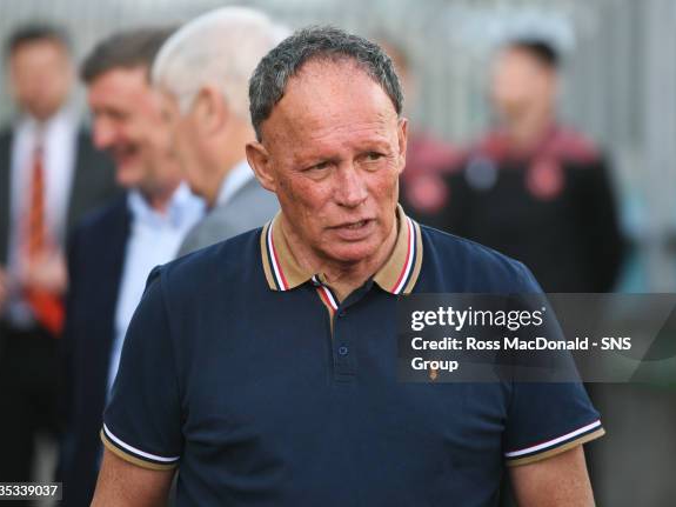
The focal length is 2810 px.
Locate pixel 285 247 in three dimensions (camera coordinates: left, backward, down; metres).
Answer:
(0.10, -5.06, -0.01)

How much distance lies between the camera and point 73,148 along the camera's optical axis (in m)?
11.8

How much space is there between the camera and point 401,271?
16.1ft

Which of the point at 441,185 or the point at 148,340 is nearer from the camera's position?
the point at 148,340

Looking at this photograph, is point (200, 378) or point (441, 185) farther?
point (441, 185)

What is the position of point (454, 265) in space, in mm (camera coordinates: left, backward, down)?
(-206, -4977, 21)

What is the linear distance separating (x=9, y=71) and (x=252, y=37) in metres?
6.84

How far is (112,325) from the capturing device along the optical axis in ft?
24.1

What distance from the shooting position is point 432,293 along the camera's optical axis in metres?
4.89

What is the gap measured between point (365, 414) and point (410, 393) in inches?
3.3

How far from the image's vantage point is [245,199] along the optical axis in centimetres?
617

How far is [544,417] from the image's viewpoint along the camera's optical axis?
4.81 m

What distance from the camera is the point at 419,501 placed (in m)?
4.73

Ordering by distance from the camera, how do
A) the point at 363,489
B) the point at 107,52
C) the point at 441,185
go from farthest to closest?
the point at 441,185, the point at 107,52, the point at 363,489

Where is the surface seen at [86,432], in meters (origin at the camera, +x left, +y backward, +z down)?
(0.64, -7.16, 0.45)

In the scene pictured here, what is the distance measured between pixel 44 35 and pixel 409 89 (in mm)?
1827

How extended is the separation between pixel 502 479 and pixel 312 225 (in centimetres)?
57

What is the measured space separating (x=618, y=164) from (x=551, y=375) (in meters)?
9.89

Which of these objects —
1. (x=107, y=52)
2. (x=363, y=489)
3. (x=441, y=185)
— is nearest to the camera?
(x=363, y=489)

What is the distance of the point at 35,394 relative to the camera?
11.4 meters

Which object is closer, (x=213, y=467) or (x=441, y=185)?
(x=213, y=467)

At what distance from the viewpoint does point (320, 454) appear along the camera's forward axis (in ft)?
15.4

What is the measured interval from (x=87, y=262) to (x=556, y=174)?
13.8 ft
